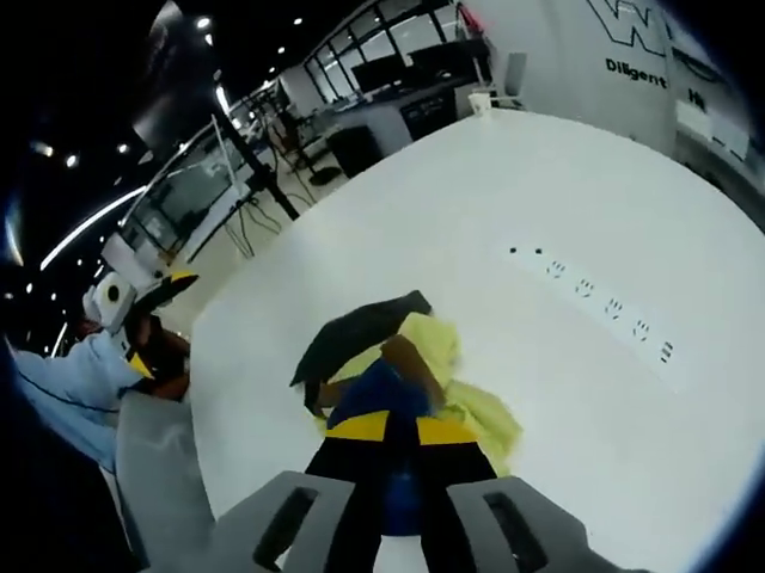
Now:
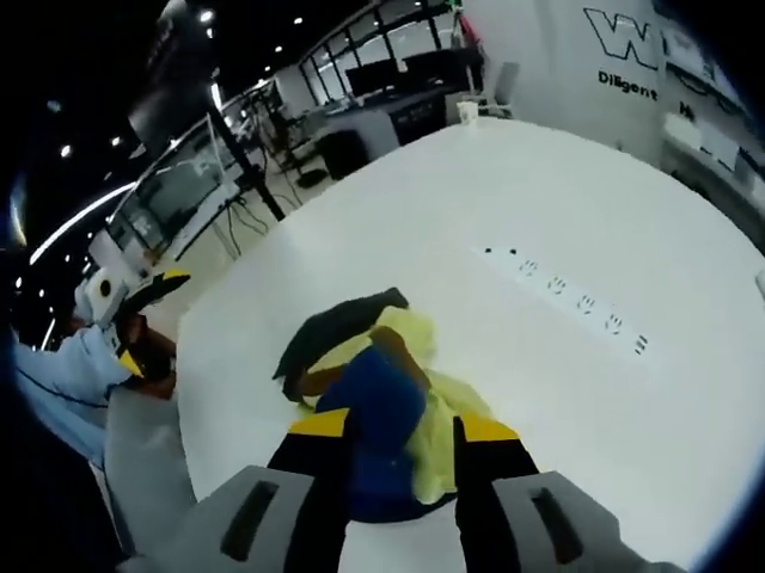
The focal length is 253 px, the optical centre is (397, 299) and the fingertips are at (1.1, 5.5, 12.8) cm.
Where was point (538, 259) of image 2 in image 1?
[565, 260]
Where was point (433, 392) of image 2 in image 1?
[458, 404]
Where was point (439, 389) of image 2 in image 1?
[465, 401]
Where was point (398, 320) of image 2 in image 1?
[421, 327]
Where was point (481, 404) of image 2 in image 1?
[508, 419]
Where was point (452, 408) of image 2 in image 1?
[479, 422]
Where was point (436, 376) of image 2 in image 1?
[462, 387]
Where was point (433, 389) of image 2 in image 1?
[457, 402]
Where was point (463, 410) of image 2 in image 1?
[490, 424]
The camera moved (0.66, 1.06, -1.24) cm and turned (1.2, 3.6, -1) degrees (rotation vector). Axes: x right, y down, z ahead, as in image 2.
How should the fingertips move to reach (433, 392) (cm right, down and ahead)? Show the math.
Match in image 1: (458, 404)
Lens distortion: too large to triangulate
Depth ≈ 21.5 cm
Right of the camera ≈ 3.2 cm
Down from the camera ≈ 8.4 cm
Offset = (right, down, depth) − fingertips = (3.2, 8.4, 21.5) − (1.1, 5.5, 12.8) = (2.1, 2.9, 8.7) cm
Between the fingers? no
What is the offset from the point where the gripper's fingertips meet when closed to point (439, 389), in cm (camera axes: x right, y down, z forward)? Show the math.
Match in image 1: (465, 401)
Lens distortion: too large to triangulate
Depth ≈ 21.8 cm
Right of the camera ≈ 3.8 cm
Down from the camera ≈ 8.3 cm
Offset = (right, down, depth) − fingertips = (3.8, 8.3, 21.8) − (1.1, 5.5, 12.8) = (2.7, 2.8, 9.0) cm
Between the fingers? no
